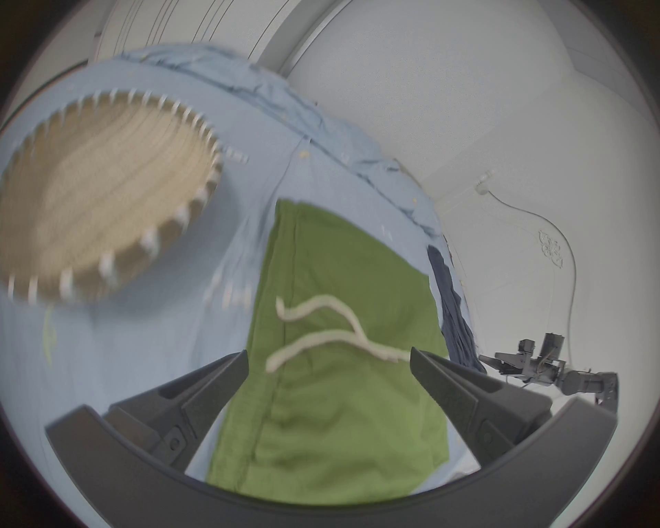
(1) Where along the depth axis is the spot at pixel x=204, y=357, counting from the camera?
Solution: 125 mm.
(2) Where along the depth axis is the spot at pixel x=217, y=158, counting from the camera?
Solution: 143 mm.
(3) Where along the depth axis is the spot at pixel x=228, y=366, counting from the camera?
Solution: 68 mm.
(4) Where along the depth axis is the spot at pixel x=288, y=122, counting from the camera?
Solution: 431 mm.
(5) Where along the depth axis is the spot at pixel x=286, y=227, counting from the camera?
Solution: 216 mm.
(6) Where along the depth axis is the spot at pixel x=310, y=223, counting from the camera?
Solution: 266 mm.
